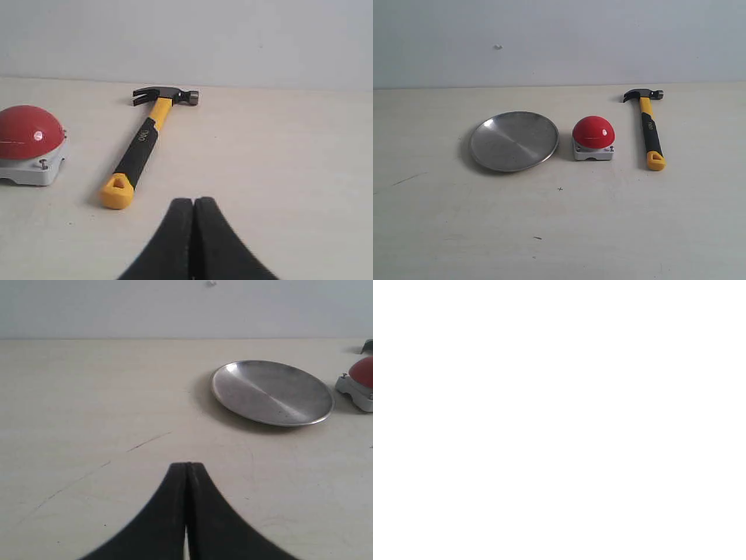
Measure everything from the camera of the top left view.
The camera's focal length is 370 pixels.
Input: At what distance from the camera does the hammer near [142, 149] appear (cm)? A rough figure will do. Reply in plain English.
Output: The camera sees the hammer near [142, 149] at a depth of 45 centimeters.
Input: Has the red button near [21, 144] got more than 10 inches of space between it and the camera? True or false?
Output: True
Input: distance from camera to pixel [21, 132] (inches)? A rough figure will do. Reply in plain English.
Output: In this image, the depth of pixel [21, 132] is roughly 15 inches.
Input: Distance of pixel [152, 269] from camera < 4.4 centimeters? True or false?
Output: False
